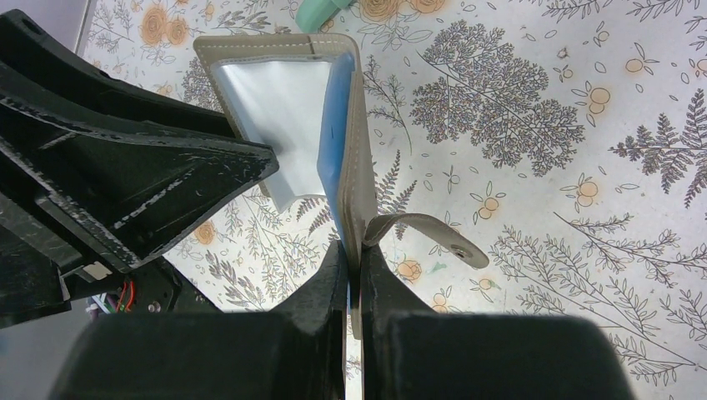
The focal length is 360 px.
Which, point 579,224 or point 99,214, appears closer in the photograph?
point 99,214

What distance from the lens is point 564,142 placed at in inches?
9.37

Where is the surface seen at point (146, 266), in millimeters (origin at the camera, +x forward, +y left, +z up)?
(414, 244, -72)

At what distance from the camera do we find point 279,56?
15.4 centimetres

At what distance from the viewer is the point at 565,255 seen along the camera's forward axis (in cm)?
24.0

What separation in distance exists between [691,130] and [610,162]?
0.04m

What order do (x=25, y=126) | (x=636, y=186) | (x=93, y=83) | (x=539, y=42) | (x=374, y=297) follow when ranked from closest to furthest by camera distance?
1. (x=374, y=297)
2. (x=25, y=126)
3. (x=93, y=83)
4. (x=636, y=186)
5. (x=539, y=42)

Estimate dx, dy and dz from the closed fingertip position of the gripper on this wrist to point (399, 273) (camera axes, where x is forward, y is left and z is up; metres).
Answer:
(0.142, -0.035, -0.038)

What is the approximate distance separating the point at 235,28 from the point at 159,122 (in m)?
0.22

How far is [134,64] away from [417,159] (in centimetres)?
36.6

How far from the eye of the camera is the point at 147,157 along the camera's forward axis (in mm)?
155

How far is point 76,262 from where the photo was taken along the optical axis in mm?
151

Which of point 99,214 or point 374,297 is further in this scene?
point 99,214

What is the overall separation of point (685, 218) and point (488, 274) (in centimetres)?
11.9

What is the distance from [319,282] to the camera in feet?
0.32

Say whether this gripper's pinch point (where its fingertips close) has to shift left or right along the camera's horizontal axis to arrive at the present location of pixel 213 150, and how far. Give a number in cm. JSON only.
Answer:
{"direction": "left", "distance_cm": 6.6}

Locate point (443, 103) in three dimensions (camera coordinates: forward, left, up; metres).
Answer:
(0.271, -0.065, 0.076)

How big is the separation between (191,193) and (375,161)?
6.28 inches

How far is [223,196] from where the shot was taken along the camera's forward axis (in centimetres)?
18.0

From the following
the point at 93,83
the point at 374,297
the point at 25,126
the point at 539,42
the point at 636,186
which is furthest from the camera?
the point at 539,42

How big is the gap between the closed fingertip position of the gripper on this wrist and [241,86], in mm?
92

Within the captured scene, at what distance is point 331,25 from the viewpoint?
30.9 cm

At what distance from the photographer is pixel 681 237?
0.21 meters

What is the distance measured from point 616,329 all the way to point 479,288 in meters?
0.09

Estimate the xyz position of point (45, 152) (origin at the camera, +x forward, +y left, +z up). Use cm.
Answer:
(13.3, 11.7, 1.9)

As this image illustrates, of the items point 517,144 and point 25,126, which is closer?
point 25,126

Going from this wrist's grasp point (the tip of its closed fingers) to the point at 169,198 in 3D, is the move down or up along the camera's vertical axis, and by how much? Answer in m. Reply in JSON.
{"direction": "up", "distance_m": 0.021}
